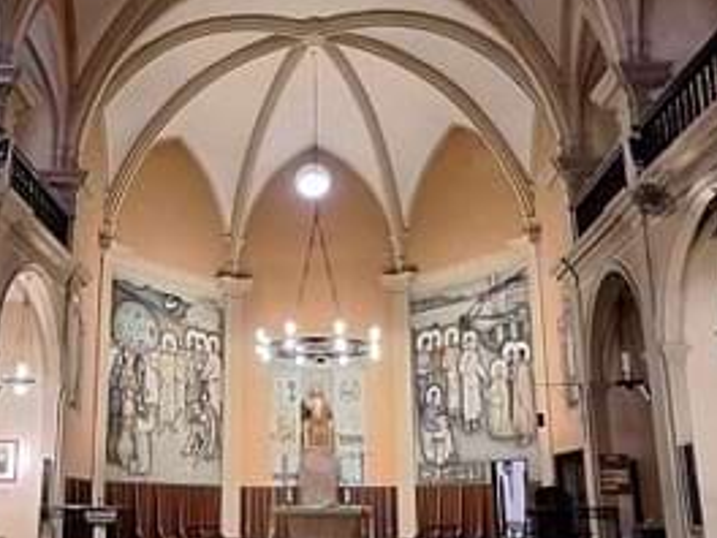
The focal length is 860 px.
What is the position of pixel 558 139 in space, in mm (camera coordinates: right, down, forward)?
(2991, -1916, 13249)

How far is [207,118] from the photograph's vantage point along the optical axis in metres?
17.5

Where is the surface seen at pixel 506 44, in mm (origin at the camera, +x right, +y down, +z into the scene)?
(2249, -3408, 13544)

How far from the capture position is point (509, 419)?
52.2 feet

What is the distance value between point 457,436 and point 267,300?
4.99m

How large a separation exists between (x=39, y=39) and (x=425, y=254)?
9.09 m

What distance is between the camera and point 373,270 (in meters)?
18.7

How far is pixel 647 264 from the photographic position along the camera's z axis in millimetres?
9503

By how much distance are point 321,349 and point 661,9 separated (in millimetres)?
6594

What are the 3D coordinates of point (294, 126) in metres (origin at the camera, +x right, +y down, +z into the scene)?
(-1.38, -2.98, 18.36)

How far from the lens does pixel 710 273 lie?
34.2 feet

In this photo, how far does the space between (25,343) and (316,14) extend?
7.67 m

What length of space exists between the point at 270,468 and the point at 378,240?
545 cm

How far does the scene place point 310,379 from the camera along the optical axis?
57.8 feet

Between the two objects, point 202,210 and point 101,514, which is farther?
point 202,210

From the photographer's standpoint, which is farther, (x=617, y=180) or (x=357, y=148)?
(x=357, y=148)

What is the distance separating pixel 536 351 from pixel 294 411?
17.0 ft

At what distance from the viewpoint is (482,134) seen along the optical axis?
53.3 feet

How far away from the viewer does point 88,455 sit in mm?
13737

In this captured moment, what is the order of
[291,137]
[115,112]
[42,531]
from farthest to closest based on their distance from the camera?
[291,137]
[115,112]
[42,531]

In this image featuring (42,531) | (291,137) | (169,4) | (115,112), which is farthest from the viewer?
(291,137)

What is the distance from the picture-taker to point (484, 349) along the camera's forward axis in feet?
54.5

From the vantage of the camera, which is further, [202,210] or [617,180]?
[202,210]
